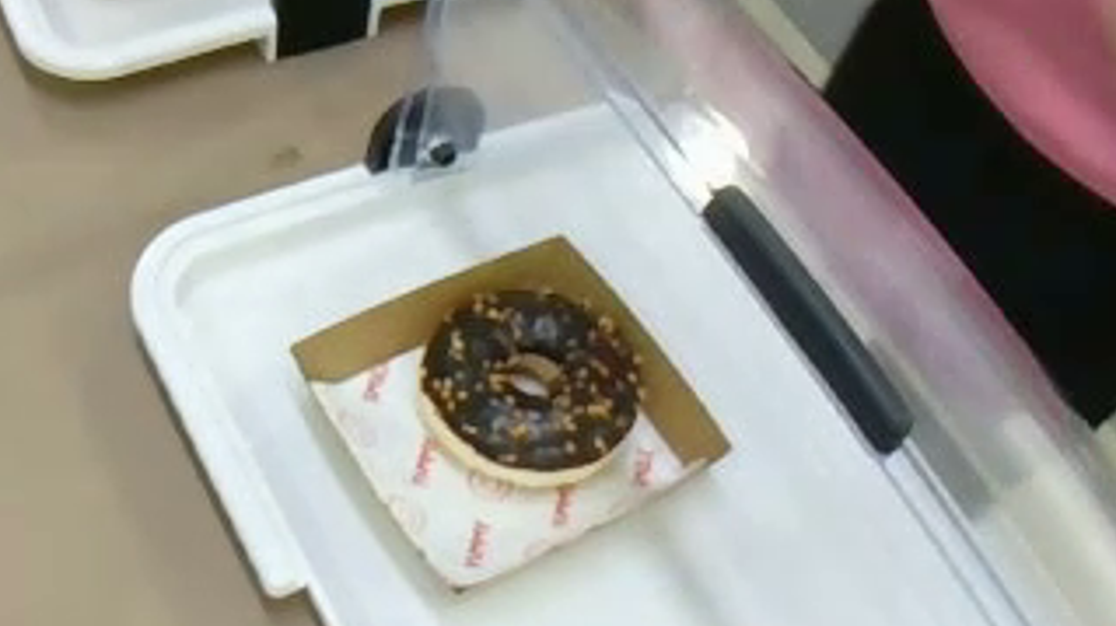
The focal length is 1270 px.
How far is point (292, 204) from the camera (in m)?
0.559
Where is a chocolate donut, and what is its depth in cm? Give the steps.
Location: (530, 393)
Edges: (421, 388), (638, 388)
Size in pixels = 638 - 421 = 217 px
Actual size ≈ 9.1 cm
Depth = focal length · actual size / size in pixels = 1270 · 9.1 / 217 = 53.3 cm
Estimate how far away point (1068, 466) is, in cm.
35.9
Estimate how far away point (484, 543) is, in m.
0.507
